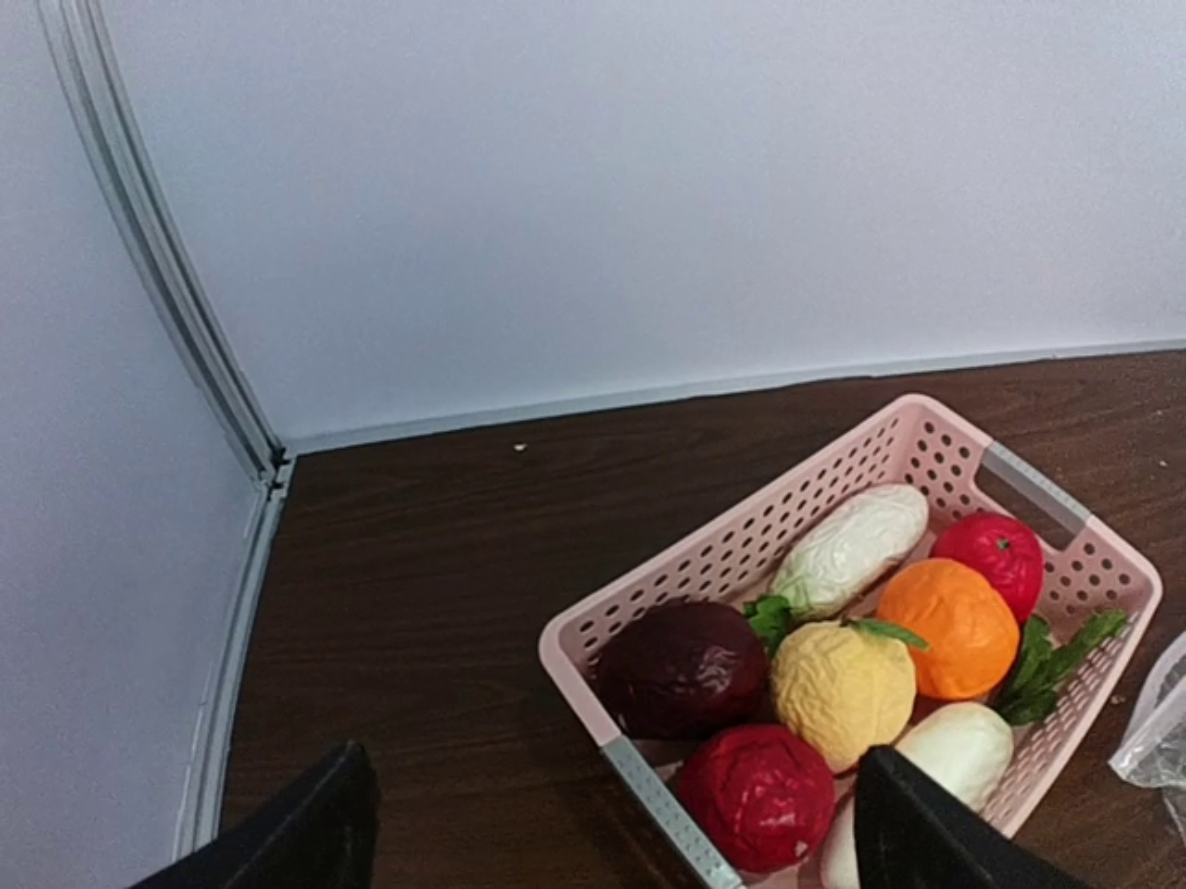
Prompt: From which side of the photo should a sideways-moving cover start so that the white radish @ (871,532) stays visible longer than the dark maroon apple @ (681,675), left or right?
A: right B: left
Response: B: left

Prompt: A point one quarter of the way from the white radish @ (871,532) toward the dark maroon apple @ (681,675) lies on which side of the white radish @ (871,532), left or right?
A: right B: left
Response: B: left

Prompt: If this photo were placed immediately to the right of another photo, would the basket @ (916,439) be closer to the join than to this photo's outer edge?
A: no B: yes
Response: A: no

Prompt: Cutting the print down the middle and keeping only the right piece, would you still have most of the basket @ (916,439)?
A: no B: yes
Response: B: yes

